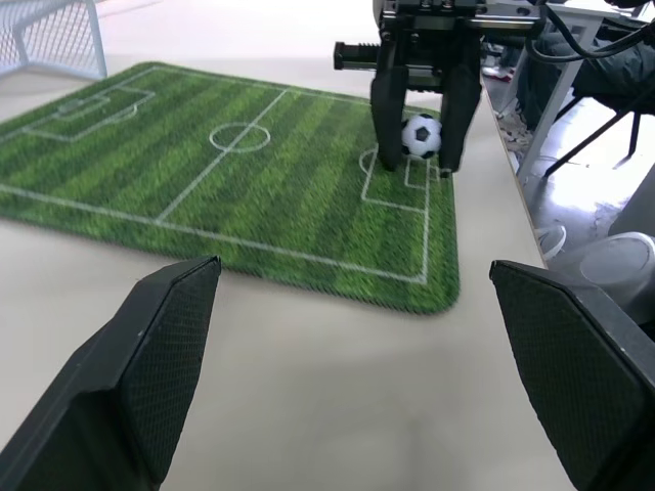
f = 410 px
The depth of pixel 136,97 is 0.260 metres.
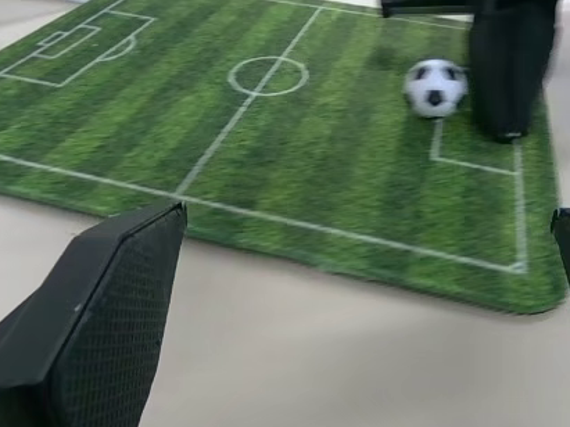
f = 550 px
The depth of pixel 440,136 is 0.203 metres.
